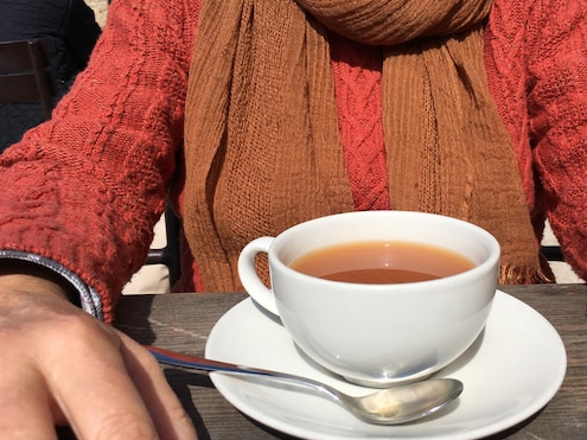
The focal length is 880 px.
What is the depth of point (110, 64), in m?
0.588
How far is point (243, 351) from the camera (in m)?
0.427
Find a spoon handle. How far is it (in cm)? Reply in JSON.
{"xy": [230, 367], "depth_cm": 39.8}
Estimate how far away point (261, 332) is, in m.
0.447
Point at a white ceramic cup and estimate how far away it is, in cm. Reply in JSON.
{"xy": [378, 311], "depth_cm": 37.1}
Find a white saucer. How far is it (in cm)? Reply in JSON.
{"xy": [476, 415], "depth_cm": 37.5}
